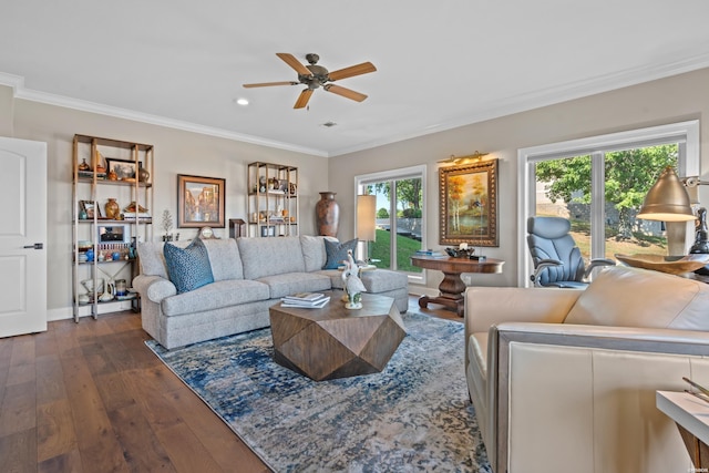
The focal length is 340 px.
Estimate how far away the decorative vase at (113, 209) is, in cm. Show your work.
Endpoints: (112, 197), (112, 219)
True size ≈ 26.5 cm
Apparent size = 219 - 197 = 22 px
Depth = focal length * true size / apparent size = 340 * 26.5 / 22 = 409.5 cm
